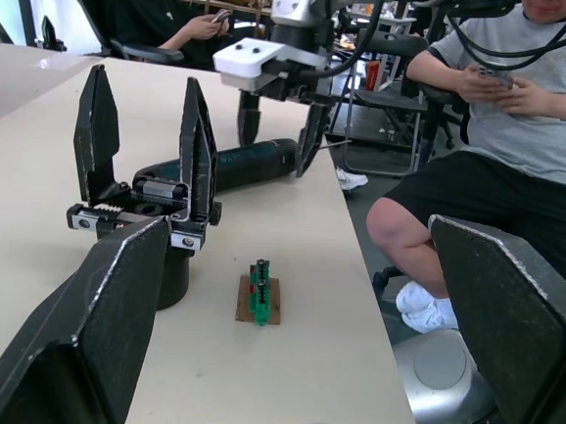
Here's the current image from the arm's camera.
Measured from the camera, the farther of the point at (385, 221) and the point at (183, 214) is the point at (385, 221).
The camera is separated from the point at (560, 158) by 34.6 inches.
The 3D distance between the point at (449, 344) and the point at (385, 221) comes to 23.2 inches.
Given the point at (132, 249) and the point at (449, 344), the farther one from the lens is the point at (449, 344).
The depth at the point at (318, 228) is 13.5 inches.
The camera sees the point at (76, 290) at a depth of 2.5 inches.
